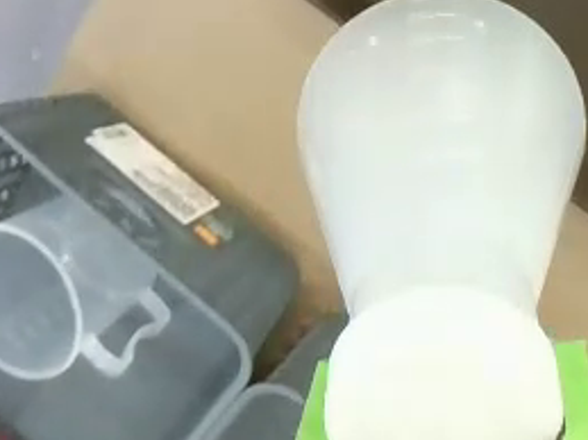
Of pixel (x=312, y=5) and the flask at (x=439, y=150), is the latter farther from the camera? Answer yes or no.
No
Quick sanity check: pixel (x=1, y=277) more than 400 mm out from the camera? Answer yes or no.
Yes
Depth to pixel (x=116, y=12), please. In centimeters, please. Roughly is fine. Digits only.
52
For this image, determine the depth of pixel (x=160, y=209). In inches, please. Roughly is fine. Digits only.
19
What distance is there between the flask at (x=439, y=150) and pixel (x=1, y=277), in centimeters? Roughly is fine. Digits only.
40
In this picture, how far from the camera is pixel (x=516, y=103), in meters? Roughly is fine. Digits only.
0.18
